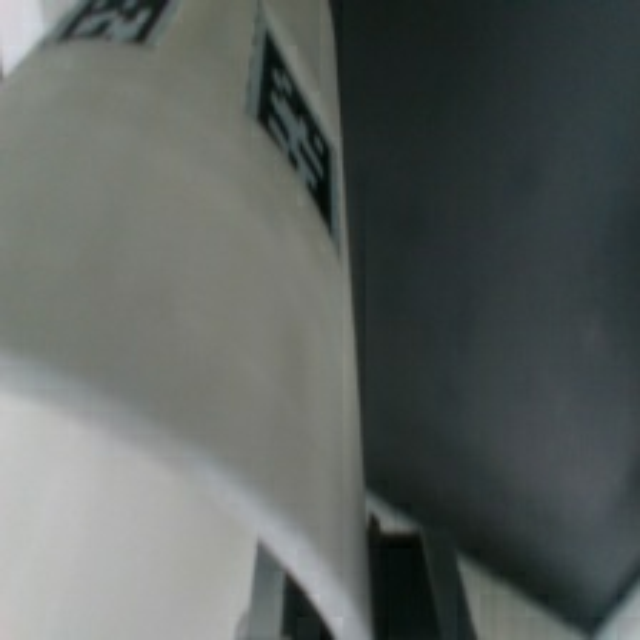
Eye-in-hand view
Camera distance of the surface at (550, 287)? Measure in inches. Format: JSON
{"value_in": 6.4}
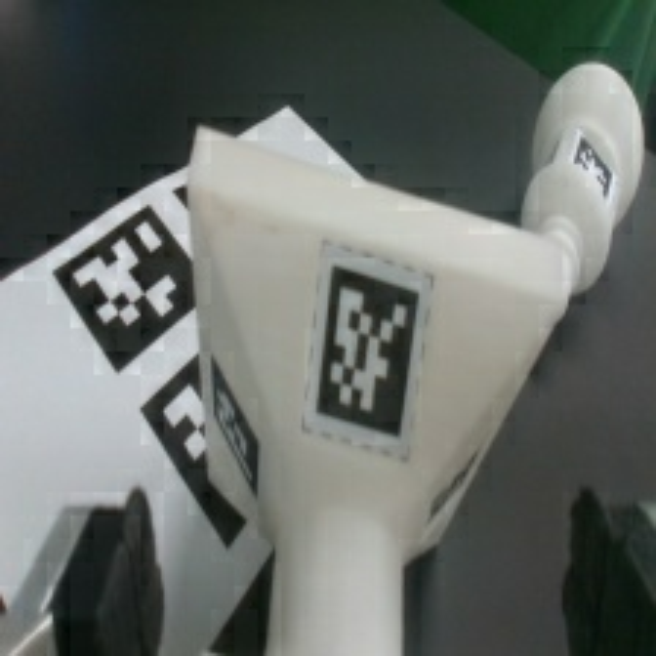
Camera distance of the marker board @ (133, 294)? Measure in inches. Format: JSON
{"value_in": 8.0}
